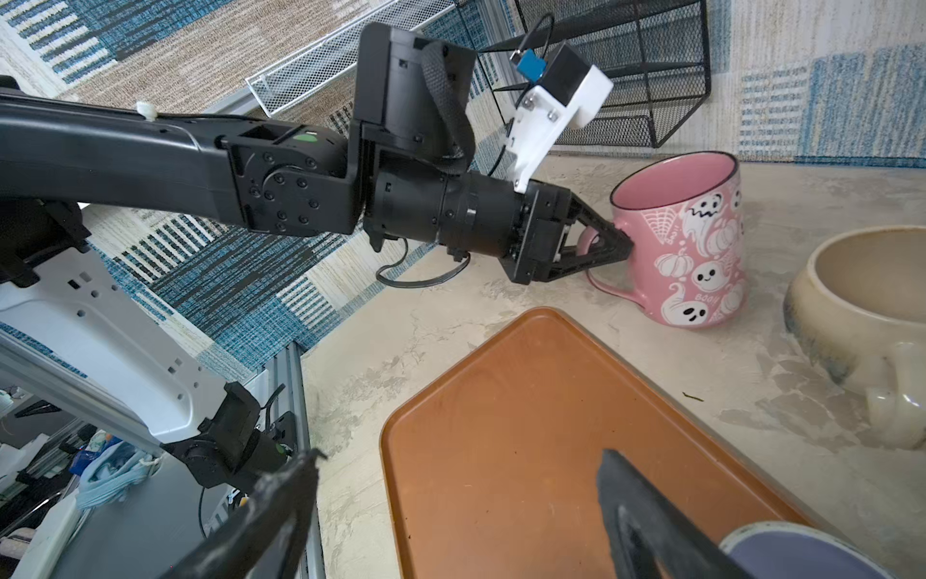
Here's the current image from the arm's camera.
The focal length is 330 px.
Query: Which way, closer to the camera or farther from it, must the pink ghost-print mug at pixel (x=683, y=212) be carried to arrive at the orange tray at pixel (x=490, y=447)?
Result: farther
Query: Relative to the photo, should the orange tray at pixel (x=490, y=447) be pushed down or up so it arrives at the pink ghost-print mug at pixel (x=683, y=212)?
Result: up
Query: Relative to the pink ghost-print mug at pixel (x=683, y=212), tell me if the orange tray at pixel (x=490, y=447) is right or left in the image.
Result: left
